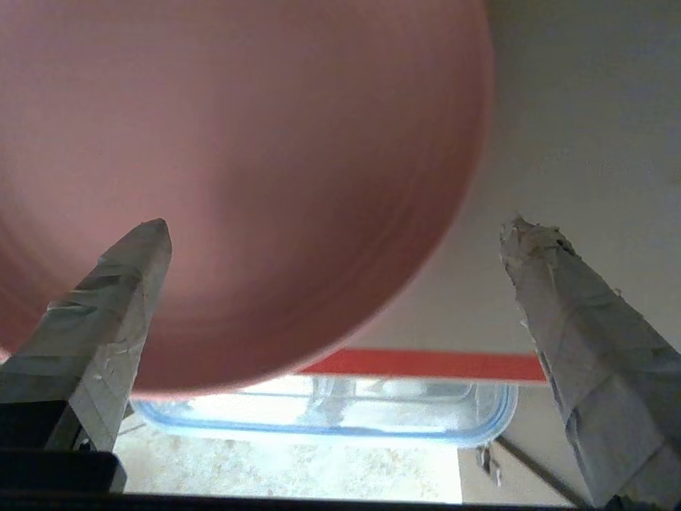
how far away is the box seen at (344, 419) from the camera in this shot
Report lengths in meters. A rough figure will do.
0.35
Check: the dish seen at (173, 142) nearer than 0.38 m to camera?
Yep.
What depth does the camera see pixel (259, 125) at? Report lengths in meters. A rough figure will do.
0.17
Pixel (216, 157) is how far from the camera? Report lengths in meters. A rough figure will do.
0.17
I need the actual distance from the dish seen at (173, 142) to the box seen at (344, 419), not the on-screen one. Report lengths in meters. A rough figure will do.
0.26
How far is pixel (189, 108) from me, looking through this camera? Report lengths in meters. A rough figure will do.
0.17
